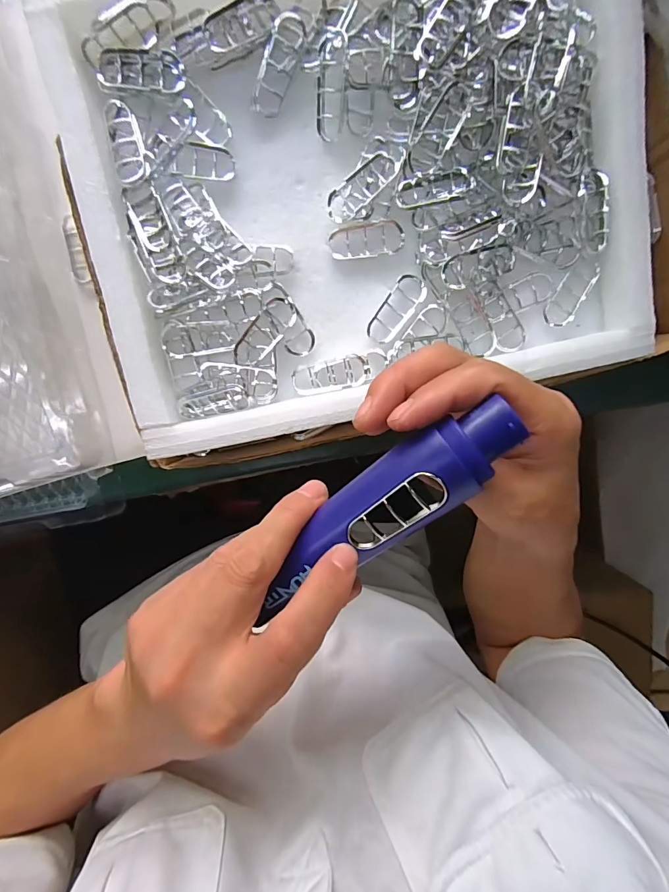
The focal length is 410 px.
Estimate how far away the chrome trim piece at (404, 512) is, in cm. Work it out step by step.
Edges: (354, 548), (442, 481)
Real size ≈ 4.9 cm
Apparent size = √((442 - 354)² + (548 - 481)²) = 111 px
Distance = focal length · real size / apparent size = 410 · 4.9 / 111 = 18.1 cm
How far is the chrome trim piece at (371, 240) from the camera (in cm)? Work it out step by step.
Edges: (328, 243), (405, 236)
Real size ≈ 5.2 cm
Apparent size = √((405 - 328)² + (243 - 236)²) = 77 px
Distance = focal length · real size / apparent size = 410 · 5.2 / 77 = 27.7 cm
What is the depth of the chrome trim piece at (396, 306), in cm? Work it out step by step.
Edges: (420, 278), (374, 342)
Real size ≈ 5.5 cm
Apparent size = √((420 - 374)² + (342 - 278)²) = 79 px
Distance = focal length · real size / apparent size = 410 · 5.5 / 79 = 28.5 cm
